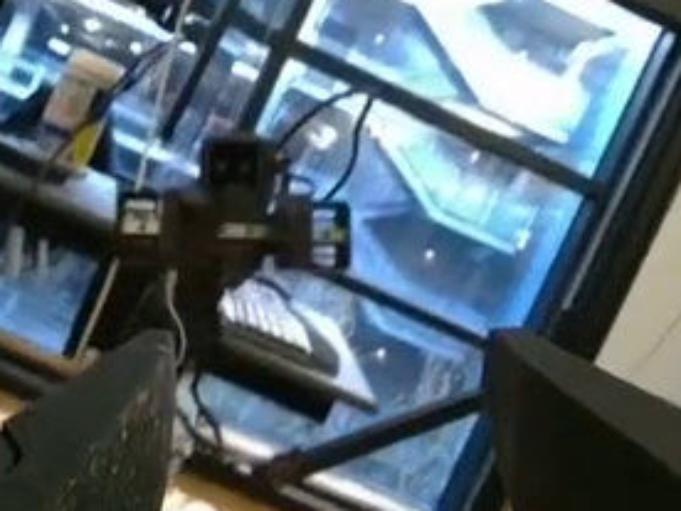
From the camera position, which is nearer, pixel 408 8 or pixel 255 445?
pixel 255 445

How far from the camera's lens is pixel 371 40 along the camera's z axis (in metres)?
3.470

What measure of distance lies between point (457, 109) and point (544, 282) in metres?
0.845

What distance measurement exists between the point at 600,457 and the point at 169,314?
653 millimetres

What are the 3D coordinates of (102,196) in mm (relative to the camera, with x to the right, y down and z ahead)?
(-375, -93, 1218)

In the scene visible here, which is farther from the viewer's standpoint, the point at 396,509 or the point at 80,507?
the point at 396,509

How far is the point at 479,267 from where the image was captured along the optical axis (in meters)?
3.597

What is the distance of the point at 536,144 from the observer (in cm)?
359.0

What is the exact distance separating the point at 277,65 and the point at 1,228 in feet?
8.136

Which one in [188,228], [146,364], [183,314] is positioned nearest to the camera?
[146,364]

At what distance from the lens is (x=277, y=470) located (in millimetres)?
784

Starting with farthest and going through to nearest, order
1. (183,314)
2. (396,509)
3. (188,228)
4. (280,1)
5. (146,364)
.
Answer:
(280,1)
(396,509)
(183,314)
(188,228)
(146,364)

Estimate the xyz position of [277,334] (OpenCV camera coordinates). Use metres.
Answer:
(-0.095, 0.114, 1.170)

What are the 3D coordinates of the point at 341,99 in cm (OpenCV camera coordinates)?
(-0.4, -67.6, 346.7)

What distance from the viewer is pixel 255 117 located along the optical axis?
3.421 m

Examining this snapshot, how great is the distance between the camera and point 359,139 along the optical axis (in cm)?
348.8

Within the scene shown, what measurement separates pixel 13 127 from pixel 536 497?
1307 mm

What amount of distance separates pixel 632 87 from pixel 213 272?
133.02 inches

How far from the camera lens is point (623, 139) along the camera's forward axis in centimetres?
353.0

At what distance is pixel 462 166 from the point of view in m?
3.548

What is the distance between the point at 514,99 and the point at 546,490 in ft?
11.865

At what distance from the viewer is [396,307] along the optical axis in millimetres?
3557

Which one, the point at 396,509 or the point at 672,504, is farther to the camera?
the point at 396,509
